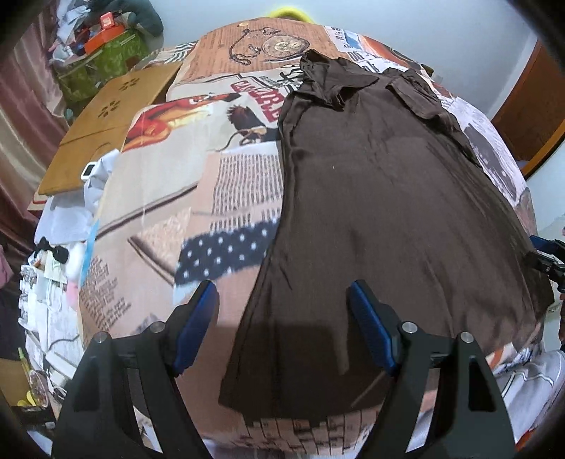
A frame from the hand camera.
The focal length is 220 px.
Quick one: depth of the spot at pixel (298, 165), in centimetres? 17.5 centimetres
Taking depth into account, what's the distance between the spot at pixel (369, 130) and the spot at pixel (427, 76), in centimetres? 63.5 centimetres
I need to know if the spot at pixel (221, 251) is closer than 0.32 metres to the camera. yes
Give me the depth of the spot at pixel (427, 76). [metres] 0.474 metres
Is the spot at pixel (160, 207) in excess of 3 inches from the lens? yes
